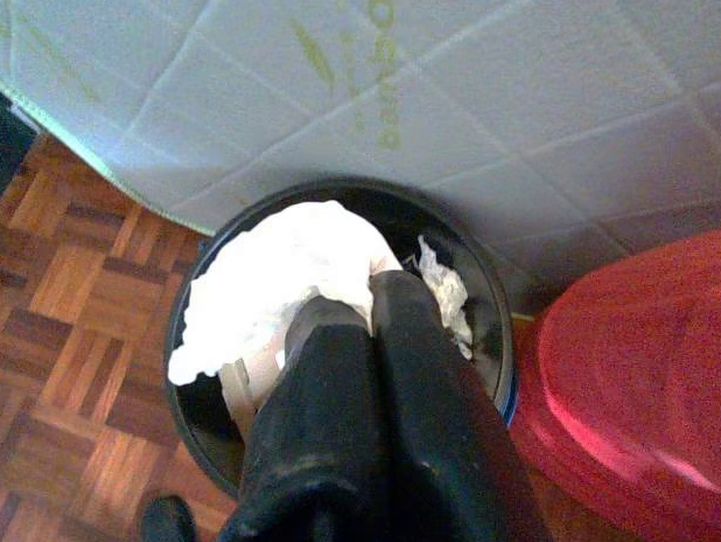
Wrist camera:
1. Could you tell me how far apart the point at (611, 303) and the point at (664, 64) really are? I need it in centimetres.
12.9 cm
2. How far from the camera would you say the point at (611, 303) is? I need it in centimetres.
27.9 cm
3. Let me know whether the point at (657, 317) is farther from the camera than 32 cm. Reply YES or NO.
NO
